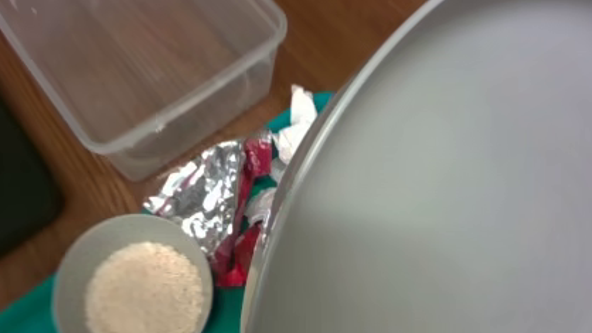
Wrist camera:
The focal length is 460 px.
Determine whether the surface at (x=553, y=163) is positioned farther from the camera than the surface at (x=34, y=260).
no
how far away is the surface at (x=245, y=111) from the camera in this shot
Give it in cm. Leave out the unit.
44.7
What's the camera's distance to the surface at (x=220, y=323)? Give it in cm. Leave out the unit.
36.5
Range to the surface at (x=336, y=67)? Give it in cm. Leave out the unit.
47.3
camera to the surface at (x=511, y=209) distance pls
Give it in cm. Leave out the unit.
14.8
How much distance separates the camera from the surface at (x=528, y=148)? Give it in cm. Leave out the unit.
14.5
I want to know how far the surface at (x=528, y=148) is from the surface at (x=336, y=67). Give it in cm. Leave out the unit.
34.2
